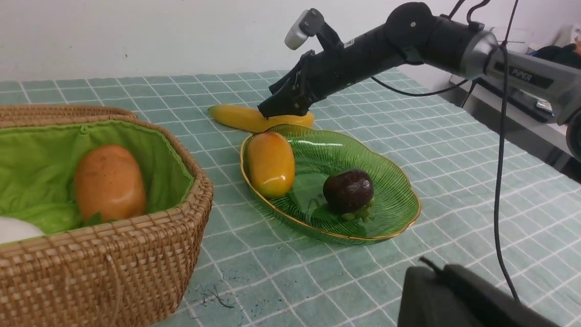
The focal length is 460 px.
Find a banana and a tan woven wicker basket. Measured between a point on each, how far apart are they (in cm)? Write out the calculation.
Banana: at (239, 117), depth ≈ 72.6 cm
Tan woven wicker basket: at (39, 298), depth ≈ 31.3 cm
Gap across the image ≈ 21.6 cm
Depth gap = 72.6 − 31.3 = 41.3 cm
Total distance = √(gap across the image² + depth gap²) = √(21.6² + 41.3²) = 46.6 cm
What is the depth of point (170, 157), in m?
0.425
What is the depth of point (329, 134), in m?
0.728
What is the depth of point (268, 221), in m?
0.586
